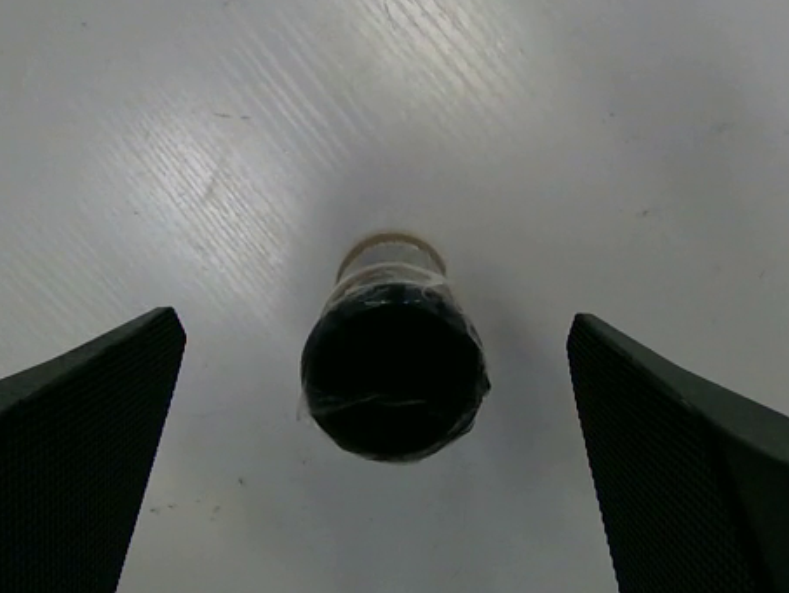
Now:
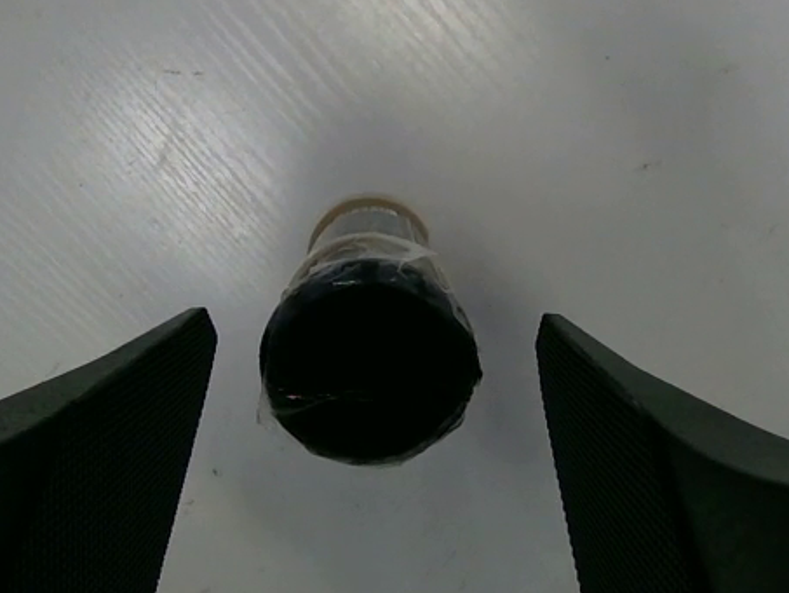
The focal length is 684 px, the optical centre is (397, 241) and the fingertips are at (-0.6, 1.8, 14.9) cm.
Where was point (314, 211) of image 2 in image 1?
[343, 244]
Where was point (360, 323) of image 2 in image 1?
[388, 337]
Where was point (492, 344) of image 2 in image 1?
[501, 369]
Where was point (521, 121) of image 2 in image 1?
[534, 168]
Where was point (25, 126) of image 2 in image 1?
[89, 159]
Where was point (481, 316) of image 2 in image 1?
[490, 340]
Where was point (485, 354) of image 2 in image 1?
[492, 372]
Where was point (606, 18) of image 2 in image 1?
[613, 80]
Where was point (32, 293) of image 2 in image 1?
[85, 309]
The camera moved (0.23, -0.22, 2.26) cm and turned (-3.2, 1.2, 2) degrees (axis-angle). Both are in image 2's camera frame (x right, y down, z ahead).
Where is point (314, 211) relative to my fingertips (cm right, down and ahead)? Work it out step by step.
Same point in image 1: (343, 244)
Lens distortion: small
Corrected for the turn = (343, 244) rotated by (3.2, -1.2, -2) degrees = (328, 208)
Shift in x = 328 - 314 = 14 px
Pixels from centre = 328 - 397 = -69 px
Depth = (focal length * move right - pixels from centre * move ahead) / shift = (684 * 0.23 - (-69) * 2.26) / 14 = (157.32 - (-155.94)) / 14 = 313.26 / 14 = 22.4 cm
Right of the camera = (x - centre x) * depth / focal length = (314 - 397) * 22.4 / 684 = -2.7 cm
Down from the camera = (y - centre y) * depth / focal length = (211 - 241) * 22.4 / 684 = -1.0 cm
From the fingertips = (right, down, depth) - fingertips = (-2.7, -1.0, 22.4) - (-0.6, 1.8, 14.9) = (-2.1, -2.8, 7.5) cm
Between the fingers? no
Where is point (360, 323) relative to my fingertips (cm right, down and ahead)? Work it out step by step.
Same point in image 1: (388, 337)
Lens distortion: small
Corrected for the turn = (388, 337) rotated by (3.2, -1.2, -2) degrees = (376, 299)
Shift in y = 299 - 323 = -24 px
Pixels from centre = 299 - 241 = 58 px
Depth = (focal length * move down - pixels from centre * move ahead) / shift = (684 * (-0.22) - 58 * 2.26) / (-24) = (-150.48 - 131.08) / (-24) = -281.56 / (-24) = 11.7 cm
Right of the camera = (x - centre x) * depth / focal length = (360 - 397) * 11.7 / 684 = -0.6 cm
Down from the camera = (y - centre y) * depth / focal length = (323 - 241) * 11.7 / 684 = 1.4 cm
From the fingertips = (right, down, depth) - fingertips = (-0.6, 1.4, 11.7) - (-0.6, 1.8, 14.9) = (0.0, -0.4, -3.2) cm
Between the fingers? no
